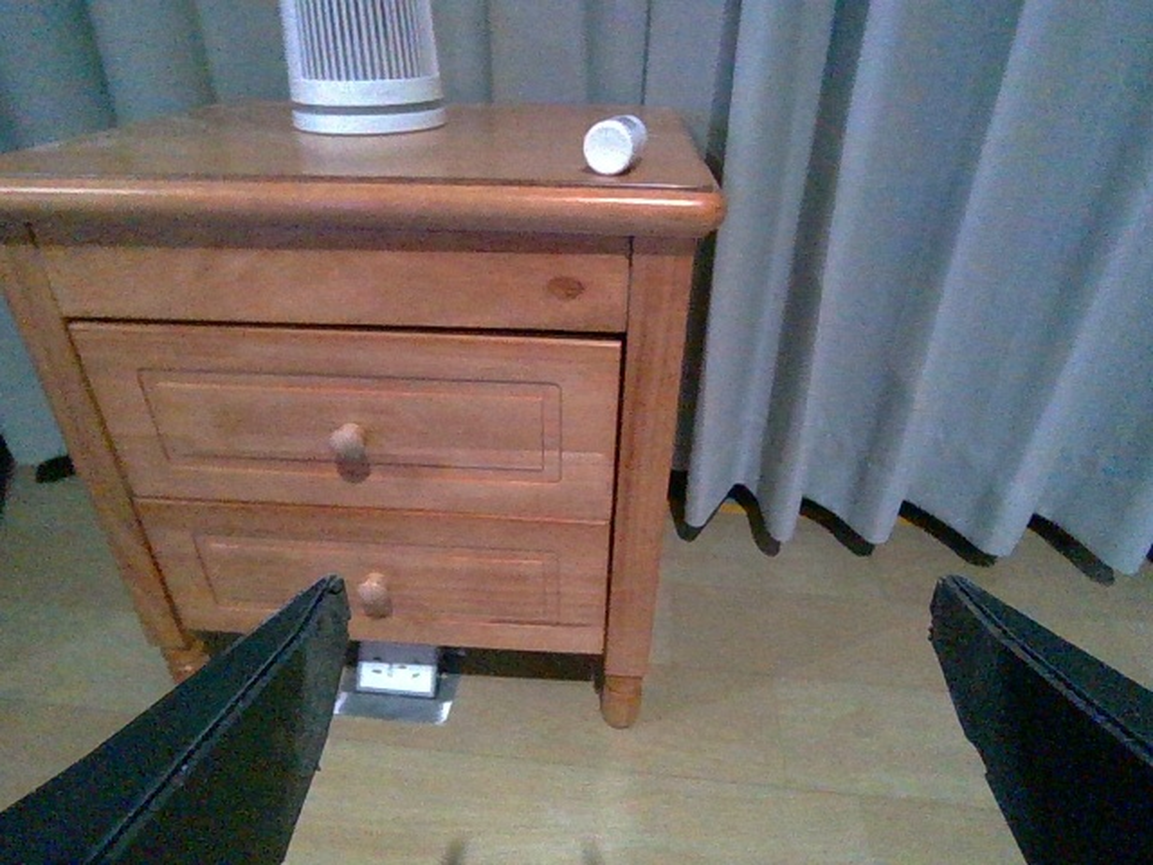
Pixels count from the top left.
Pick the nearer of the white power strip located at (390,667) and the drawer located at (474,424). drawer
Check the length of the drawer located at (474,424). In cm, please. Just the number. 38.0
